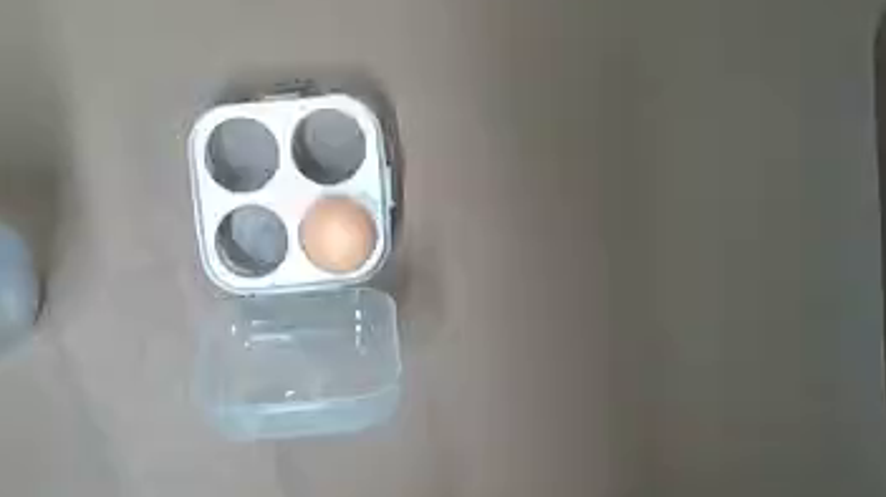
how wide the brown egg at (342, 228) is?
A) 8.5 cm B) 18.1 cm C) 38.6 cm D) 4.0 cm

D) 4.0 cm

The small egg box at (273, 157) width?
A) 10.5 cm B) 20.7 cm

A) 10.5 cm

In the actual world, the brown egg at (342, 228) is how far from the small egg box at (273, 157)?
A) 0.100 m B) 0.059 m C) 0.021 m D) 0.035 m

B) 0.059 m

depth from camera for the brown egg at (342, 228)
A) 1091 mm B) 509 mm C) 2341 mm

B) 509 mm

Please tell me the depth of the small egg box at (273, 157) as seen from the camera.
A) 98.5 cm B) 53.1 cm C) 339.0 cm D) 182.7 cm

B) 53.1 cm

